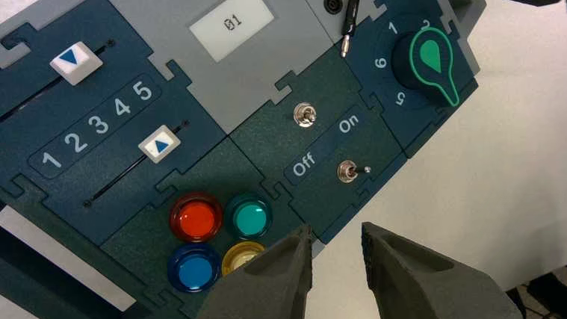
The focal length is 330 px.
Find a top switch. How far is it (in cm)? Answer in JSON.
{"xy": [75, 63], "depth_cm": 16.4}
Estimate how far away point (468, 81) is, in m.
0.287
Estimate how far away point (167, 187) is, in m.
0.200
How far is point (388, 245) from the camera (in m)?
0.108
